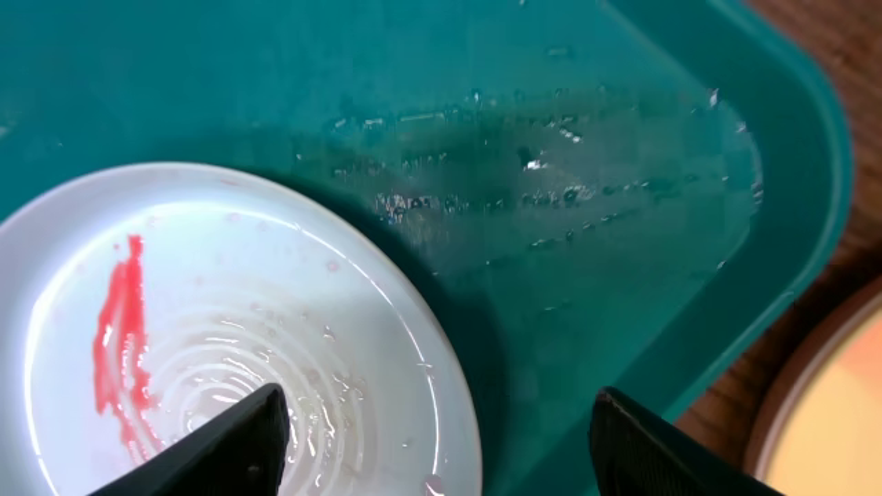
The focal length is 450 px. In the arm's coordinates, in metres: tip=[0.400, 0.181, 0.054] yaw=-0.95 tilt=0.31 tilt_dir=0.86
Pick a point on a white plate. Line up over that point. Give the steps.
White plate: at (283, 305)
Spot straight below the gripper: (450, 326)
Gap right in the image ≈ -0.058 m
Gap up in the image ≈ 0.006 m
Image right, in the arm's axes = (cos(yaw), sin(yaw)) = (cos(-0.95), sin(-0.95)) = (0.582, -0.813)
Image up, in the arm's axes = (-sin(yaw), cos(yaw)) = (0.813, 0.582)
Move = gap right × image right + gap up × image up = -0.058 × (0.582, -0.813) + 0.006 × (0.813, 0.582) = (-0.029, 0.051) m
Target = tip + move = (0.400, 0.181) + (-0.029, 0.051) = (0.371, 0.232) m
Length of the move = √((-0.029)² + 0.051²) = 0.059 m
Lined up before moving (within 0.02 m)? 0.059 ≥ 0.02, so no
